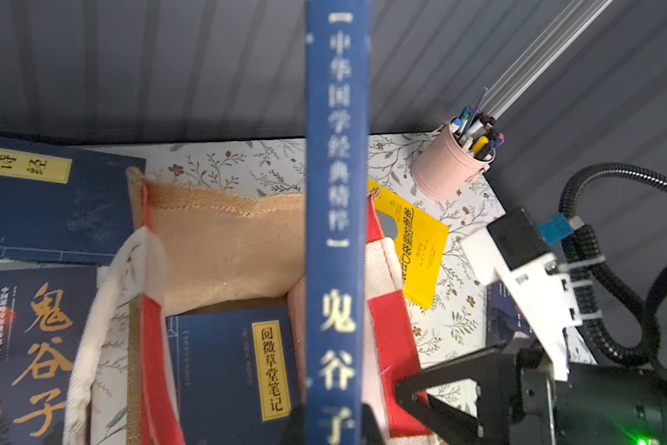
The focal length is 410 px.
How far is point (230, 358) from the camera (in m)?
0.421
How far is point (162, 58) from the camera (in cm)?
47.0
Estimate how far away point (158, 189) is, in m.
0.271
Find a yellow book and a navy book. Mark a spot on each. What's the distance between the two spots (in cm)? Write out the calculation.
Yellow book: pixel (418, 233), depth ≈ 65.3 cm
Navy book: pixel (32, 201), depth ≈ 43.6 cm
Difference in the image plane ≈ 46.7 cm
Depth difference = 65.3 − 43.6 = 21.7 cm
Total distance = √(difference in the image plane² + depth difference²) = √(46.7² + 21.7²) = 51.5 cm
